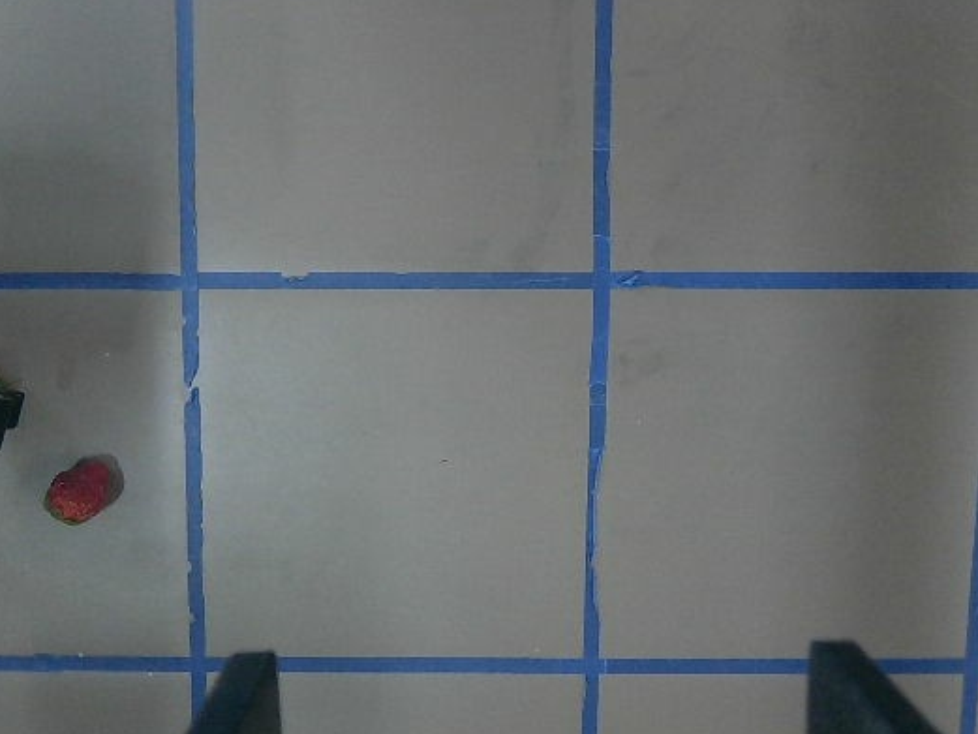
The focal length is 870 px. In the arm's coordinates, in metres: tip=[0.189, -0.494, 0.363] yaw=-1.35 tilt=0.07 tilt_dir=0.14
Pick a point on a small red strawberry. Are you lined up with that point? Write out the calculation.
Small red strawberry: pixel (83, 490)
Spot straight below the gripper: (495, 429)
Gap right in the picture ≈ -0.240 m
Gap up in the picture ≈ -0.029 m
Picture right, in the arm's axes = (cos(yaw), sin(yaw)) = (cos(-1.35), sin(-1.35)) = (0.219, -0.976)
Picture up, in the arm's axes = (-sin(yaw), cos(yaw)) = (0.976, 0.219)
Move = gap right * picture right + gap up * picture up = -0.240 * (0.219, -0.976) + (-0.029) * (0.976, 0.219) = (-0.081, 0.228) m
Target = tip + move = (0.189, -0.494) + (-0.081, 0.228) = (0.108, -0.266) m
Distance to move = sqrt((-0.081)^2 + 0.228^2) = 0.242 m
Lined up (within 0.02 m)? 0.242 >= 0.02, so no
